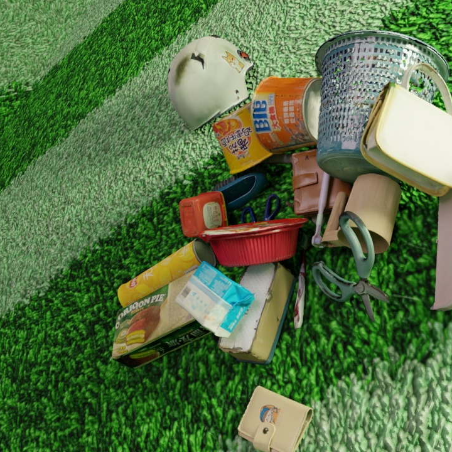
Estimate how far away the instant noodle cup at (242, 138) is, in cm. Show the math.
Opposite edges: (230, 114), (252, 166)
Actual span parallel to the image plane ~ 11.8 cm
Span in pixels = sqrt((252 - 230)**2 + (166 - 114)**2) = 56 px
Focal length ~ 580 px
Distance from the camera = focal length * actual span / span in pixels = 580 * 11.8 / 56 = 122.2 cm
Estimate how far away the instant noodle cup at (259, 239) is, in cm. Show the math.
Opposite edges: (200, 234), (307, 221)
Actual span parallel to the image plane ~ 18.8 cm
Span in pixels = sqrt((307 - 200)**2 + (234 - 221)**2) = 108 px
Distance from the camera = focal length * actual span / span in pixels = 580 * 18.8 / 108 = 101.0 cm
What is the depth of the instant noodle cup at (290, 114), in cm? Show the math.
Opposite edges: (277, 76), (277, 153)
Actual span parallel to the image plane ~ 14.5 cm
Span in pixels = 153 - 76 = 77 px
Distance from the camera = focal length * actual span / span in pixels = 580 * 14.5 / 77 = 109.2 cm
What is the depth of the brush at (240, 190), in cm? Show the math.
Opposite edges: (224, 199), (265, 173)
Actual span parallel to the image plane ~ 10.1 cm
Span in pixels = sqrt((265 - 224)**2 + (199 - 173)**2) = 49 px
Distance from the camera = focal length * actual span / span in pixels = 580 * 10.1 / 49 = 119.6 cm
